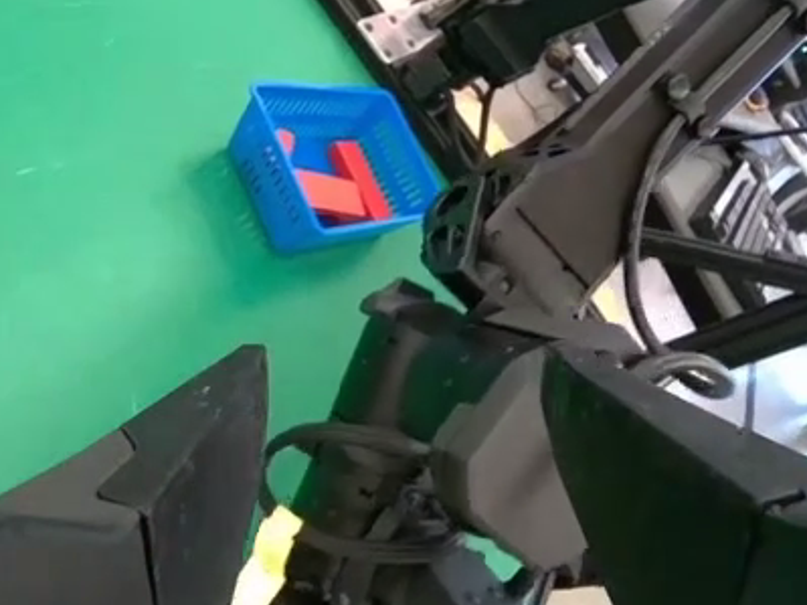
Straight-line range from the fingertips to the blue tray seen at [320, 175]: 369mm.
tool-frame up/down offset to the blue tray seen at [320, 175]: Down 40mm.
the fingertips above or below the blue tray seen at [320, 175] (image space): Below.
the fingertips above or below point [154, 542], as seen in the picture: Above.
